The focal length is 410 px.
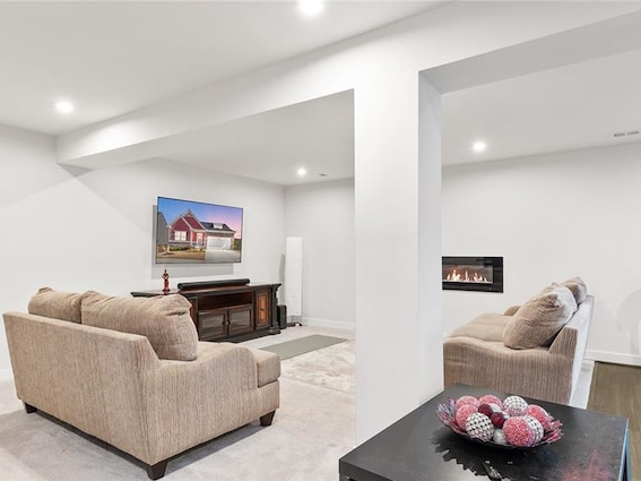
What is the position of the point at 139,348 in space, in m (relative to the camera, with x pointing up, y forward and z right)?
(-0.56, 2.09, -0.94)

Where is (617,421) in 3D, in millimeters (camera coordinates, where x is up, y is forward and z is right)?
(-603, 1367, 990)

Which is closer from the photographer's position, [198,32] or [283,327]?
[198,32]

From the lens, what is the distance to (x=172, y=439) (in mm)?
2222

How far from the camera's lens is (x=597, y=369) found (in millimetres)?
4422

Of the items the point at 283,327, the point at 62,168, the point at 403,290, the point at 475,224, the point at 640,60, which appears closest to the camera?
the point at 403,290

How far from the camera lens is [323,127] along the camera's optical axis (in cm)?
380

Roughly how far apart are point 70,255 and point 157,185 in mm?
1421

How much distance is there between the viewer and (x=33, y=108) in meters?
3.54

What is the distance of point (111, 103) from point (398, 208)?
8.92 feet

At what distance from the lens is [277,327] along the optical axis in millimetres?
6353

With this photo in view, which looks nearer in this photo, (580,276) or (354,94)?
(354,94)

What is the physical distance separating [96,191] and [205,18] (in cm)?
329

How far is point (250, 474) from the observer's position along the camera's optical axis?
7.36 ft

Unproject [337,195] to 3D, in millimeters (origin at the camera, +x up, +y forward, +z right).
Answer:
(762, 6841, 283)

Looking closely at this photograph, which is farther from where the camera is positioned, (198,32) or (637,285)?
(637,285)

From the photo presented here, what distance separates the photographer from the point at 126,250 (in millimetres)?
4982

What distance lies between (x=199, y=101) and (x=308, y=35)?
1.16 meters

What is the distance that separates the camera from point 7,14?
217 cm

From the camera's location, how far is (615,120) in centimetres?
387

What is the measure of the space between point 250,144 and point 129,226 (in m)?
1.89

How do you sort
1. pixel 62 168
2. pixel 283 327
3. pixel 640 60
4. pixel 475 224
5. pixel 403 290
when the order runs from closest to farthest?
pixel 403 290 < pixel 640 60 < pixel 62 168 < pixel 475 224 < pixel 283 327

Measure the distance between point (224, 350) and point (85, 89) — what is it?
2.31 m
